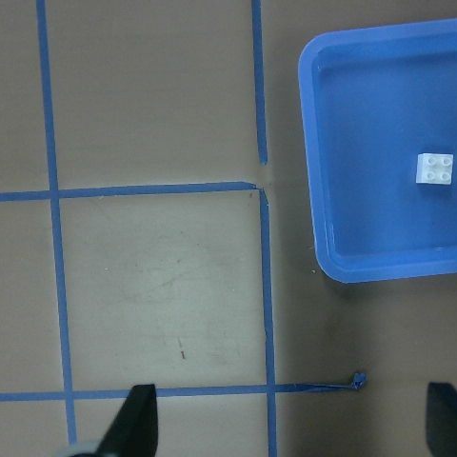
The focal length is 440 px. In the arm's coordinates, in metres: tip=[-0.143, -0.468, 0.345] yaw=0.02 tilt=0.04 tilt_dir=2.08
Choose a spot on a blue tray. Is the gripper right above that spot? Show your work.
Blue tray: pixel (393, 94)
Going straight down, the gripper lands at: (276, 258)
Error right in the image ≈ 0.133 m
Error up in the image ≈ 0.185 m
Image right, in the arm's axes = (cos(yaw), sin(yaw)) = (cos(0.02), sin(0.02)) = (1.000, 0.020)
Image up, in the arm's axes = (-sin(yaw), cos(yaw)) = (-0.020, 1.000)
Move = error right · image right + error up · image up = 0.133 · (1.000, 0.020) + 0.185 · (-0.020, 1.000) = (0.129, 0.188) m
New position = tip + move = (-0.143, -0.468) + (0.129, 0.188) = (-0.014, -0.280) m
Distance to move = √(0.129² + 0.188²) = 0.228 m
Lined up (within 0.02 m)? 0.228 ≥ 0.02, so no
